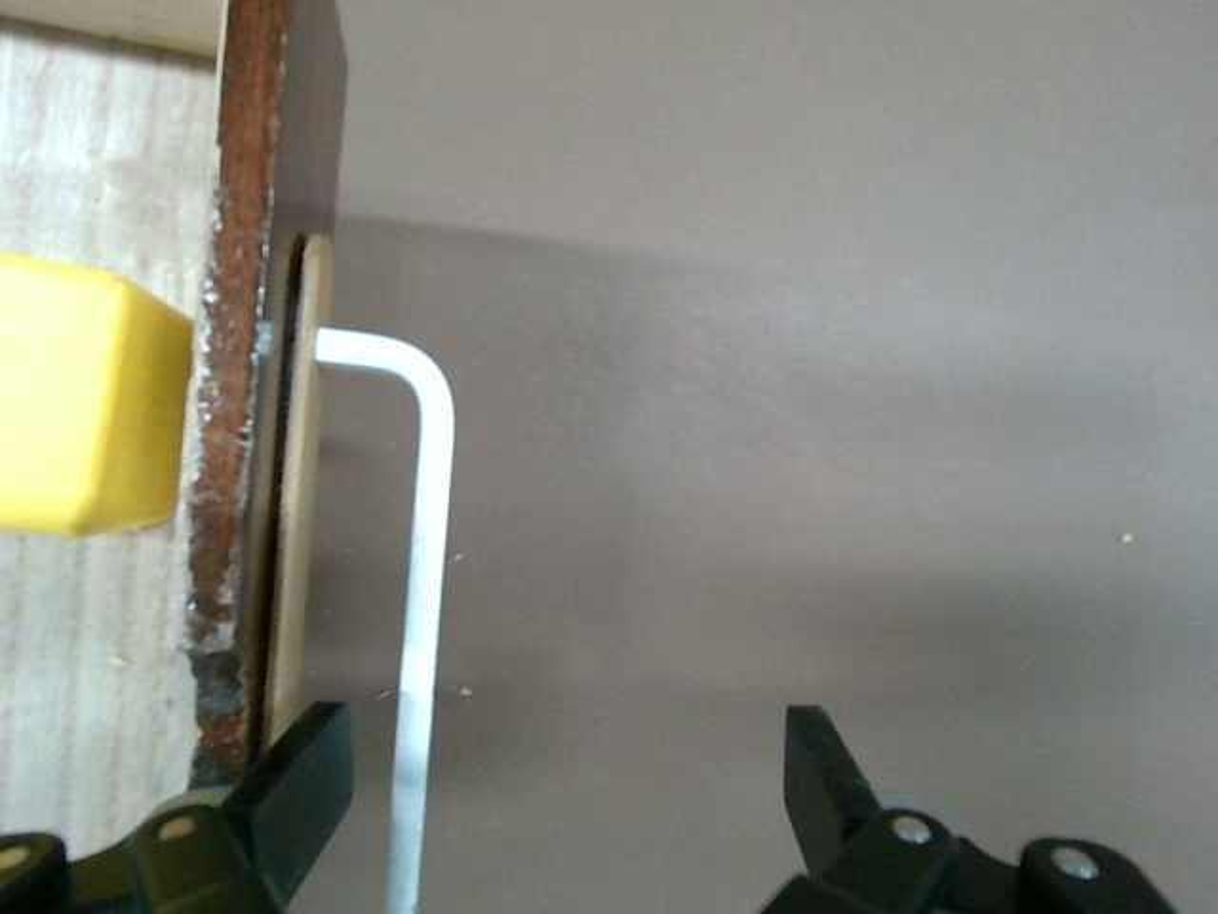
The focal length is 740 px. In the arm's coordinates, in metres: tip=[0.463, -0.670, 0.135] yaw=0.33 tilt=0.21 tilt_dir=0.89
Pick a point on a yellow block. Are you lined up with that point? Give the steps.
Yellow block: at (96, 353)
Where the gripper would land: (530, 623)
Error right in the picture ≈ -0.078 m
Error up in the picture ≈ 0.081 m
Picture right, in the arm's axes = (cos(yaw), sin(yaw)) = (cos(0.33), sin(0.33)) = (0.946, 0.324)
Picture up, in the arm's axes = (-sin(yaw), cos(yaw)) = (-0.324, 0.946)
Move = error right × picture right + error up × picture up = -0.078 × (0.946, 0.324) + 0.081 × (-0.324, 0.946) = (-0.100, 0.051) m
New position = tip + move = (0.463, -0.670) + (-0.100, 0.051) = (0.363, -0.619) m
Distance to move = √((-0.100)² + 0.051²) = 0.112 m
Lined up (within 0.02 m)? 0.112 ≥ 0.02, so no
